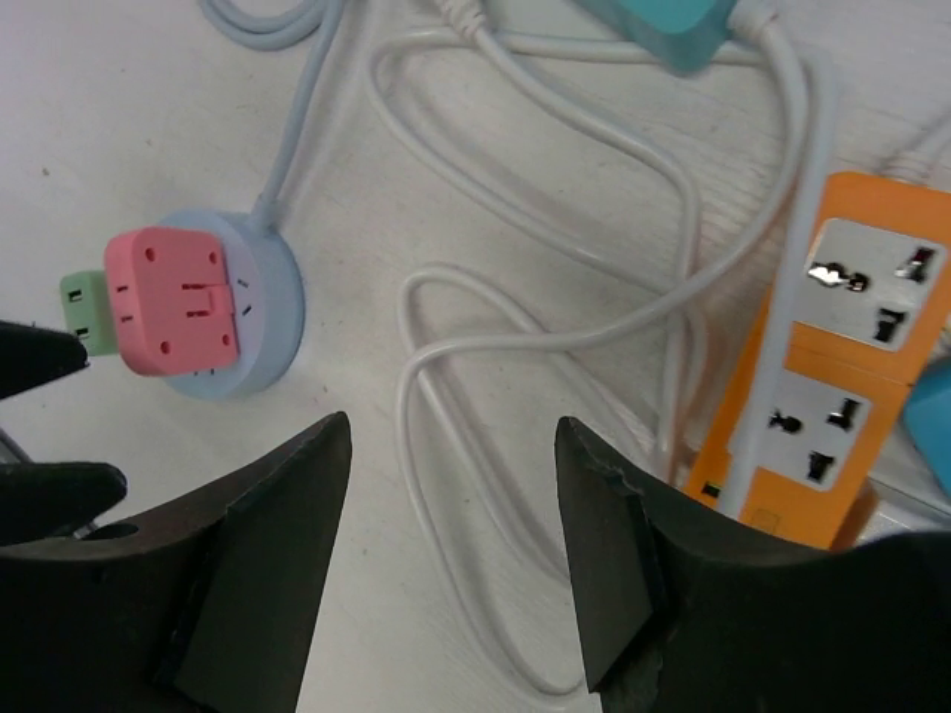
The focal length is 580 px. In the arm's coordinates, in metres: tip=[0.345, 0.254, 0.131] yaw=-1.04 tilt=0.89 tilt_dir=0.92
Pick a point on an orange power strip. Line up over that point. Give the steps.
Orange power strip: pixel (872, 300)
Spot straight below the gripper: (573, 384)
Error right in the picture ≈ 0.103 m
Error up in the picture ≈ 0.036 m
Picture right, in the arm's axes = (cos(yaw), sin(yaw)) = (cos(-1.04), sin(-1.04)) = (0.506, -0.862)
Picture up, in the arm's axes = (-sin(yaw), cos(yaw)) = (0.862, 0.506)
Move = error right * picture right + error up * picture up = 0.103 * (0.506, -0.862) + 0.036 * (0.862, 0.506) = (0.083, -0.071) m
Goal = tip + move = (0.345, 0.254) + (0.083, -0.071) = (0.428, 0.183) m
Distance to move = sqrt(0.083^2 + (-0.071)^2) = 0.109 m
Already lined up (within 0.02 m)? 0.109 >= 0.02, so no
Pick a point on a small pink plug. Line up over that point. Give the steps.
Small pink plug: pixel (167, 275)
Spot straight below the gripper: (573, 384)
Error right in the picture ≈ -0.162 m
Error up in the picture ≈ 0.045 m
Picture right, in the arm's axes = (cos(yaw), sin(yaw)) = (cos(-1.04), sin(-1.04)) = (0.506, -0.862)
Picture up, in the arm's axes = (-sin(yaw), cos(yaw)) = (0.862, 0.506)
Move = error right * picture right + error up * picture up = -0.162 * (0.506, -0.862) + 0.045 * (0.862, 0.506) = (-0.043, 0.162) m
Goal = tip + move = (0.345, 0.254) + (-0.043, 0.162) = (0.302, 0.416) m
Distance to move = sqrt((-0.043)^2 + 0.162^2) = 0.168 m
Already lined up (within 0.02 m)? 0.168 >= 0.02, so no
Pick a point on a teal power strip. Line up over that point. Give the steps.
Teal power strip: pixel (681, 30)
Spot straight below the gripper: (573, 384)
Error right in the picture ≈ 0.044 m
Error up in the picture ≈ 0.121 m
Picture right, in the arm's axes = (cos(yaw), sin(yaw)) = (cos(-1.04), sin(-1.04)) = (0.506, -0.862)
Picture up, in the arm's axes = (-sin(yaw), cos(yaw)) = (0.862, 0.506)
Move = error right * picture right + error up * picture up = 0.044 * (0.506, -0.862) + 0.121 * (0.862, 0.506) = (0.127, 0.023) m
Goal = tip + move = (0.345, 0.254) + (0.127, 0.023) = (0.472, 0.277) m
Distance to move = sqrt(0.127^2 + 0.023^2) = 0.129 m
Already lined up (within 0.02 m)? 0.129 >= 0.02, so no
